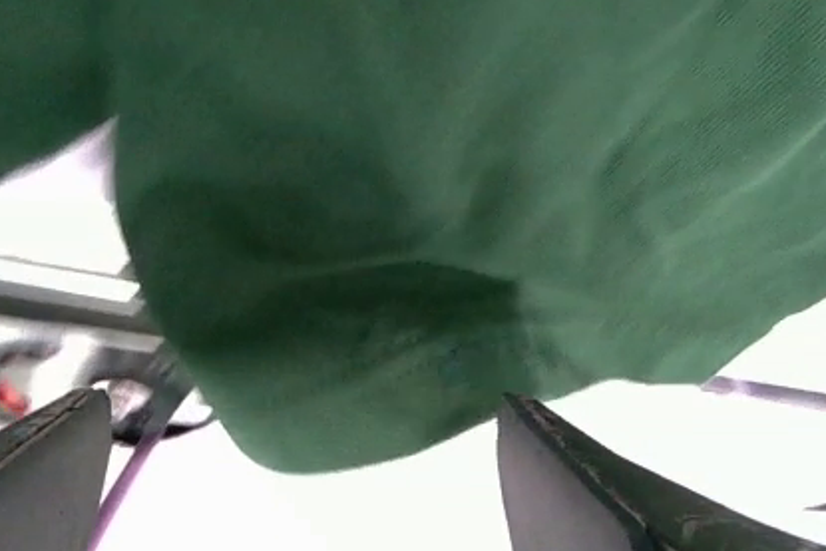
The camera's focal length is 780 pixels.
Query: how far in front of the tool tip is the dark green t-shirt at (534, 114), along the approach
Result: 3.6 cm
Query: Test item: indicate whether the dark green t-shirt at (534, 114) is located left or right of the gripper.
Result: right
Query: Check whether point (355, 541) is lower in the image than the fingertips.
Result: yes
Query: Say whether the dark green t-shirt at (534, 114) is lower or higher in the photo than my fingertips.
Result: higher
